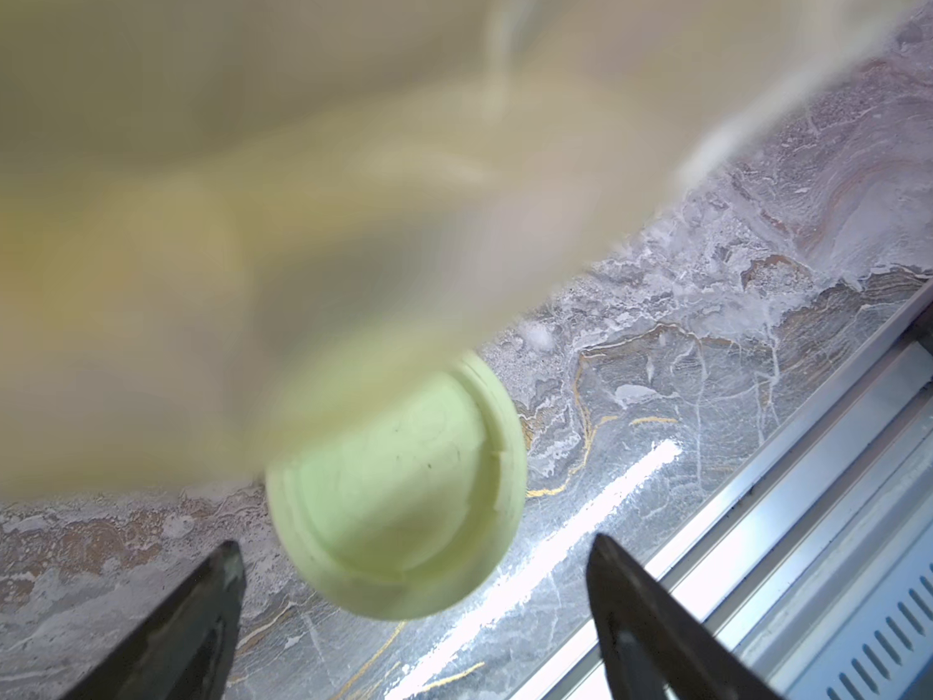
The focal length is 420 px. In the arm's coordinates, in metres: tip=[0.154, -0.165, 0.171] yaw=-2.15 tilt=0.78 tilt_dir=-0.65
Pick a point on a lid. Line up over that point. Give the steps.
Lid: at (395, 504)
Where the gripper would land: (411, 533)
Gap right in the image: about -0.005 m
Gap up in the image: about 0.008 m
Image right, in the arm's axes = (cos(yaw), sin(yaw)) = (cos(-2.15), sin(-2.15)) = (-0.547, -0.837)
Image up, in the arm's axes = (-sin(yaw), cos(yaw)) = (0.837, -0.547)
Move = gap right * image right + gap up * image up = -0.005 * (-0.547, -0.837) + 0.008 * (0.837, -0.547) = (0.009, 0.000) m
Target = tip + move = (0.154, -0.165) + (0.009, 0.000) = (0.163, -0.165) m
Distance to move = sqrt(0.009^2 + 0.000^2) = 0.009 m
Lined up before moving (within 0.02 m)? 0.009 < 0.02, so yes
